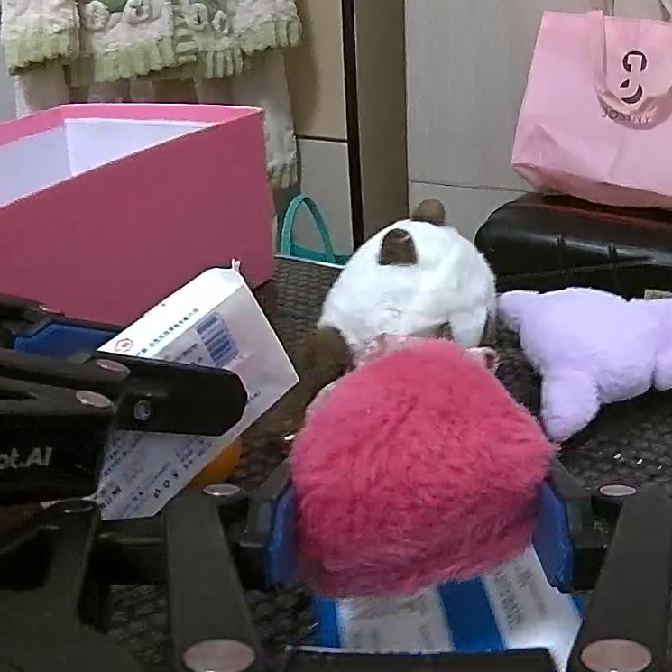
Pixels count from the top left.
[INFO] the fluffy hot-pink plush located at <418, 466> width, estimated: 4.9 cm
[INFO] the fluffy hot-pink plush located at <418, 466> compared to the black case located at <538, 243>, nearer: The fluffy hot-pink plush
